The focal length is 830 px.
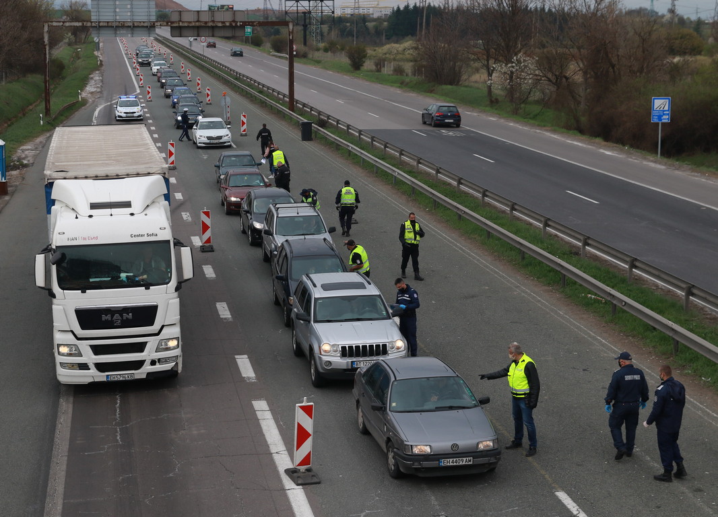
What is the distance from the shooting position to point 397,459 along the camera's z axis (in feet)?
33.5

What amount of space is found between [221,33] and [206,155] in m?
14.6

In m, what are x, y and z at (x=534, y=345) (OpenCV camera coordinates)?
(3.27, 1.61, 15.45)

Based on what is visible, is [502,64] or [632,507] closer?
[632,507]

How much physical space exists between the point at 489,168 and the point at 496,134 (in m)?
11.9

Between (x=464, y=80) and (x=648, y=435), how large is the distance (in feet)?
232

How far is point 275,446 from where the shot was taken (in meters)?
11.4

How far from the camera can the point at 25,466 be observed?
10.7 metres

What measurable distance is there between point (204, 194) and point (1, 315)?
13.4 meters

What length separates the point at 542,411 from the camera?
41.3ft

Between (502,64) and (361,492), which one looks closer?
(361,492)

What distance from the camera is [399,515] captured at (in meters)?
9.52

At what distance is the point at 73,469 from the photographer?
10648 mm

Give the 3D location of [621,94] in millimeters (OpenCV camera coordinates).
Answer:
(15548, -9720, 49156)

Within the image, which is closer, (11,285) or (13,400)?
(13,400)

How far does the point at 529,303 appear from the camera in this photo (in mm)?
18016

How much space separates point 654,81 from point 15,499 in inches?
1830

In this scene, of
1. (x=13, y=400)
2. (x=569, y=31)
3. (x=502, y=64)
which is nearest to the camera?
(x=13, y=400)

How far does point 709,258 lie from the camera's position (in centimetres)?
2138

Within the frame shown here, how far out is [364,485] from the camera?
33.8 ft

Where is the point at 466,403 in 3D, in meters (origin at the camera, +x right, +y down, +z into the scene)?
(1.42, 1.92, 10.98)

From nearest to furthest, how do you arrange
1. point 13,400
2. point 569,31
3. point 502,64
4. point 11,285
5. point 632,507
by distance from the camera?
point 632,507 < point 13,400 < point 11,285 < point 569,31 < point 502,64

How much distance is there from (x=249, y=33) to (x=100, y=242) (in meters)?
44.7
